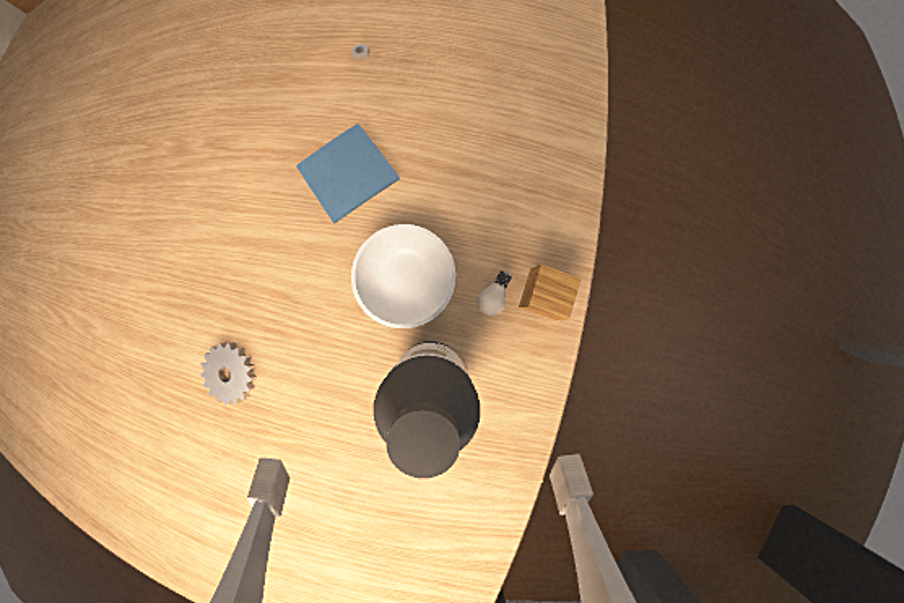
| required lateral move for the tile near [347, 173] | Left. |
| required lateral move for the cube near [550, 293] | Right. |
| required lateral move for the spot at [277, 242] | Left. |
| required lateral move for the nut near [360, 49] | Left. |
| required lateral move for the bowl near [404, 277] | Left. |
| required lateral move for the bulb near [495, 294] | Right. |
